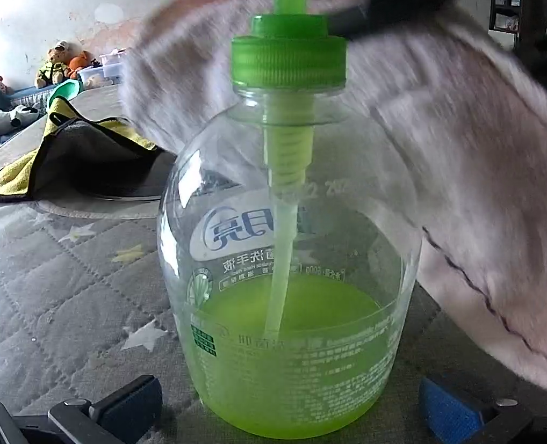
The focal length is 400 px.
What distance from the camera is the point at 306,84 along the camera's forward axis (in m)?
0.094

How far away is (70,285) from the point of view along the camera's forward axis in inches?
8.43

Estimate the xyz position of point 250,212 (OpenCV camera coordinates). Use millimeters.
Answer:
(-5, -2, 96)

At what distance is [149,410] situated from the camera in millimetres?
122

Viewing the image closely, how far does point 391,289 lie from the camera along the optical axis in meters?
0.107

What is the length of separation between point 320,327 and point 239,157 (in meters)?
0.048

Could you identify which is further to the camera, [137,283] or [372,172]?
[137,283]

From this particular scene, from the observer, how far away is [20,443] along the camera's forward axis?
0.064 metres

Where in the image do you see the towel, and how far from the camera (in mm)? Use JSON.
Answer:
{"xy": [530, 205], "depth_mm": 99}

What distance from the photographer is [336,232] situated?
96mm

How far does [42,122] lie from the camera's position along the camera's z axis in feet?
2.122

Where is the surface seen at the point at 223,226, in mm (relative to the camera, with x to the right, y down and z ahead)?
(-12, 1, 98)

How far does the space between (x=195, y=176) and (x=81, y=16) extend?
2761 millimetres

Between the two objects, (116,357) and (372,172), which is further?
(116,357)

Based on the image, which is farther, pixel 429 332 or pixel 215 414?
pixel 429 332

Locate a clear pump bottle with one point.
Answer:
(289, 238)

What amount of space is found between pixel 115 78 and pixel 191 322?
7.892ft

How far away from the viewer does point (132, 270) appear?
8.91 inches
